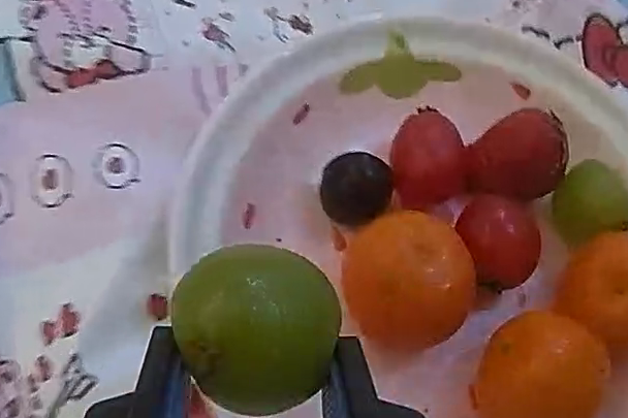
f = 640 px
Q: If this image were shown on a transparent display and viewed from its front, is the red tomato at [498, 230] to the left or right of the round green fruit at [257, 314]?
A: Right
Q: To set a sponge in the opposite half of the image from the red tomato at [498, 230], should the robot put it in the right or left half?
A: Left
Q: Pushing the round green fruit at [257, 314] in a straight line until it touches the dark grape at [354, 188]: which way does the round green fruit at [257, 314] travel in the camera's view, right or left?
A: Right
Q: If the photo is revealed on screen with an upward wipe, which of the round green fruit at [257, 314] or the dark grape at [354, 188] shows up first?
A: The round green fruit
